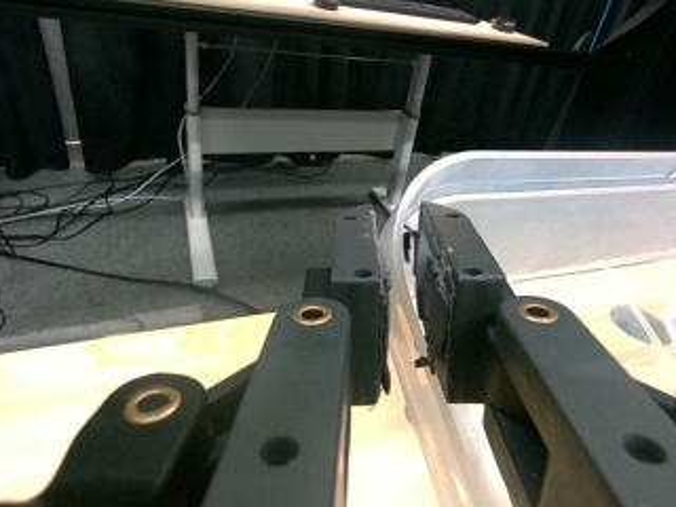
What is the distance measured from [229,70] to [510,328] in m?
1.816

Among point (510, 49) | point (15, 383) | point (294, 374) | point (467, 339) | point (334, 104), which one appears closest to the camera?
point (294, 374)

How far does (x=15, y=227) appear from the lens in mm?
1460

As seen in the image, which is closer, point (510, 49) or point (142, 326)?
point (510, 49)

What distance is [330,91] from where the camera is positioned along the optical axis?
191.5cm

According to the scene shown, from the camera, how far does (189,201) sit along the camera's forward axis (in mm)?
1561

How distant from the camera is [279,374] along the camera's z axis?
6.3 centimetres

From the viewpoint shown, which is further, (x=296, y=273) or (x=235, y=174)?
(x=235, y=174)

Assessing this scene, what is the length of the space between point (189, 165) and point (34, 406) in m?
1.326

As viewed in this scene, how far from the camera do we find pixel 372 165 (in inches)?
88.26

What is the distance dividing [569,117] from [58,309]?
1.445m

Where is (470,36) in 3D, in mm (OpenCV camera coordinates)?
(296, -484, 1006)

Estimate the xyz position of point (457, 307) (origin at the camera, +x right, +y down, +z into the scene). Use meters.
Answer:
(0.022, 0.010, 0.082)

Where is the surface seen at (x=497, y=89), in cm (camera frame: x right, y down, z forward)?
(77.2, -79.2, 217.3)

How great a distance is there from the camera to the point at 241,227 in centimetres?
163.4

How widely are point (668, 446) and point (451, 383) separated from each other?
0.041 m

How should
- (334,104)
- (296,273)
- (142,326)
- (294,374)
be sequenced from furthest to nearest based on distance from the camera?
(334,104), (296,273), (142,326), (294,374)

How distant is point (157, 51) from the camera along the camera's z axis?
5.486 feet

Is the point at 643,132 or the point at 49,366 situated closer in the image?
the point at 49,366

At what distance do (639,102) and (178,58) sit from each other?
151.0cm

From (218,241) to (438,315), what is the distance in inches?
59.49

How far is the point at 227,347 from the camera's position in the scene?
29.3 centimetres

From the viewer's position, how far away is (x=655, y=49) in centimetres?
110.7
